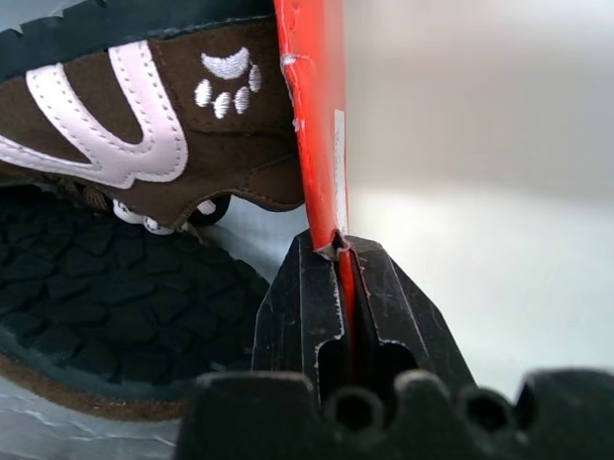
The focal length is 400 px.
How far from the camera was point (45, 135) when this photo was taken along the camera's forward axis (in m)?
0.112

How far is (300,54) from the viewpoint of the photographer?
0.069 m

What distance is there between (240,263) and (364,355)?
0.104 metres

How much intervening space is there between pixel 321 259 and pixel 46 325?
9.0 centimetres

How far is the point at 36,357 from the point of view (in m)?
0.108

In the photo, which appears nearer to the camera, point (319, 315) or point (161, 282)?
point (319, 315)

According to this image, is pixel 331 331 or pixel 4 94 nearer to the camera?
pixel 331 331

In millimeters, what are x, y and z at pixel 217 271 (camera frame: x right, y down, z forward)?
(-34, 16, 153)

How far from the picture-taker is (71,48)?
10.0 centimetres

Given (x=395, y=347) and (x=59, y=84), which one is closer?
(x=395, y=347)

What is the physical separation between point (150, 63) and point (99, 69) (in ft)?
0.047

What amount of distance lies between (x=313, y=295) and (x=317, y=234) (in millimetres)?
13

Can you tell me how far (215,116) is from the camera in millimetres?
106

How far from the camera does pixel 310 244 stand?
0.083 meters

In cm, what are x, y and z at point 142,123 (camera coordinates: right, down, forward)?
(-4.4, -2.9, 10.7)

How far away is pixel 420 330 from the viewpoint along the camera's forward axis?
0.065 m

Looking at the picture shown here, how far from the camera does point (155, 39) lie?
9.5cm
